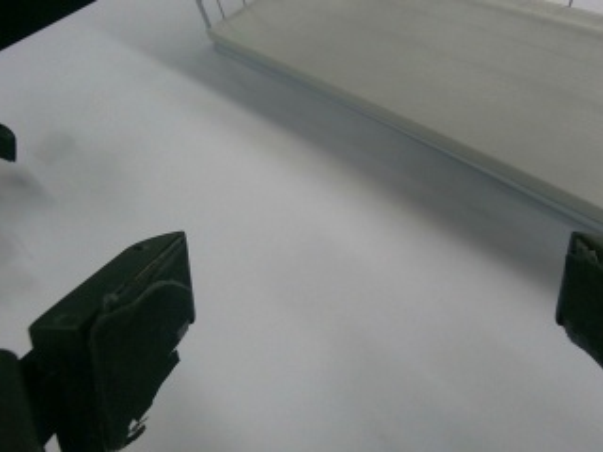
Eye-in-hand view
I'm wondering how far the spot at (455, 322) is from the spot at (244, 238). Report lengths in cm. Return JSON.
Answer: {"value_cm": 12.0}
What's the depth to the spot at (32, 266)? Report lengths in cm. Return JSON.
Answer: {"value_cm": 25.6}
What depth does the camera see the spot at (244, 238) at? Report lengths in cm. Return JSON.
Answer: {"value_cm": 23.2}
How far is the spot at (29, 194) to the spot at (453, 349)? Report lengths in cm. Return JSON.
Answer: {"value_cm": 28.8}
